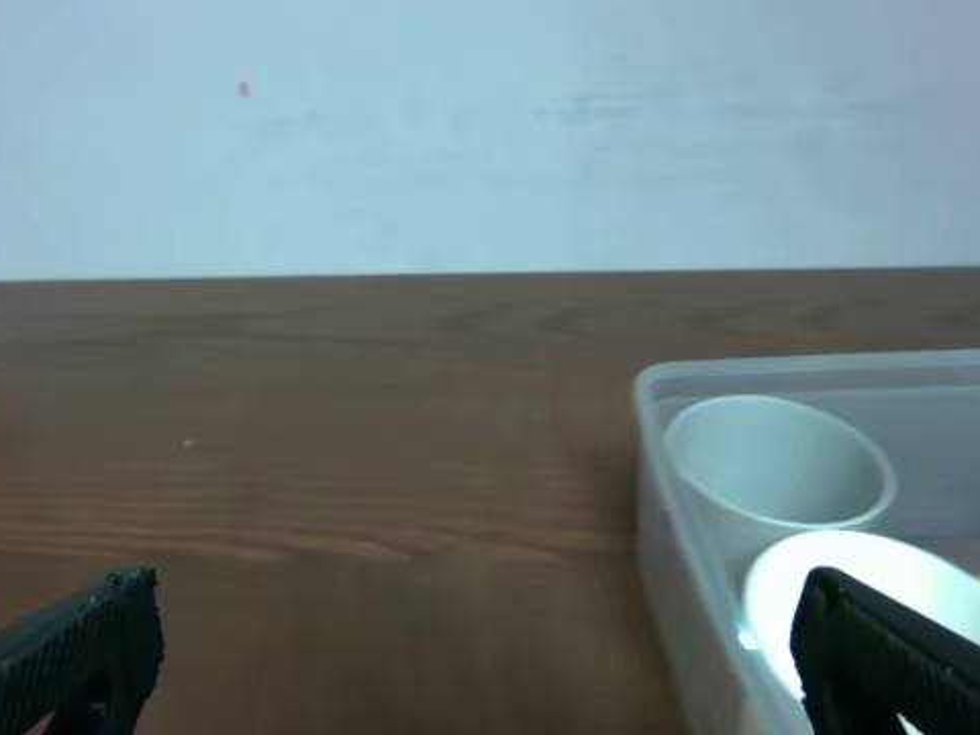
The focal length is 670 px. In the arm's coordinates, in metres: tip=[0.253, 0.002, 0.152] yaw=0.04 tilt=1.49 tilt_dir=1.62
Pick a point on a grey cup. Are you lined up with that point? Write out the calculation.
Grey cup: pixel (774, 460)
Going straight down, the gripper lands: below the picture
Error right in the picture ≈ 0.126 m
Error up in the picture ≈ 0.159 m
Picture right, in the arm's axes = (cos(yaw), sin(yaw)) = (cos(0.04), sin(0.04)) = (0.999, 0.040)
Picture up, in the arm's axes = (-sin(yaw), cos(yaw)) = (-0.040, 0.999)
Move = error right × picture right + error up × picture up = 0.126 × (0.999, 0.040) + 0.159 × (-0.040, 0.999) = (0.120, 0.164) m
New position = tip + move = (0.253, 0.002) + (0.120, 0.164) = (0.373, 0.166) m
Length of the move = √(0.120² + 0.164²) = 0.203 m
Lined up (within 0.02 m)? 0.203 ≥ 0.02, so no
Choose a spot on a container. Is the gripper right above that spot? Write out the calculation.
Container: pixel (874, 372)
Going straight down, the gripper lands: below the picture
Error right in the picture ≈ 0.177 m
Error up in the picture ≈ 0.187 m
Picture right, in the arm's axes = (cos(yaw), sin(yaw)) = (cos(0.04), sin(0.04)) = (0.999, 0.040)
Picture up, in the arm's axes = (-sin(yaw), cos(yaw)) = (-0.040, 0.999)
Move = error right × picture right + error up × picture up = 0.177 × (0.999, 0.040) + 0.187 × (-0.040, 0.999) = (0.169, 0.194) m
New position = tip + move = (0.253, 0.002) + (0.169, 0.194) = (0.422, 0.196) m
Length of the move = √(0.169² + 0.194²) = 0.257 m
Lined up (within 0.02 m)? 0.257 ≥ 0.02, so no
